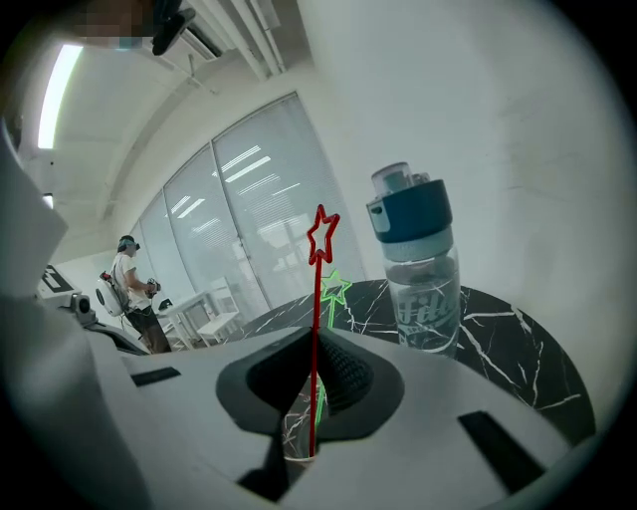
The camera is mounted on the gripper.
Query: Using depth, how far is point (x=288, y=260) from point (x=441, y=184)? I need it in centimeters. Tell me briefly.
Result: About 141 cm, straight-line.
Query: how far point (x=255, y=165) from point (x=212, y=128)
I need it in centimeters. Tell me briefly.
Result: Close to 82 cm.
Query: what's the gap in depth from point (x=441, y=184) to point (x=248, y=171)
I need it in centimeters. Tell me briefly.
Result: 122 cm farther.
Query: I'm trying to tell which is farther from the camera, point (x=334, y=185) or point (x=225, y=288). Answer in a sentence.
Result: I think point (x=225, y=288).
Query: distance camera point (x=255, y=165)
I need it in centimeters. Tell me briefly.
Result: Estimated at 128 cm.
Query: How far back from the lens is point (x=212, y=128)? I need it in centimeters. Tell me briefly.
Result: About 120 cm from the camera.
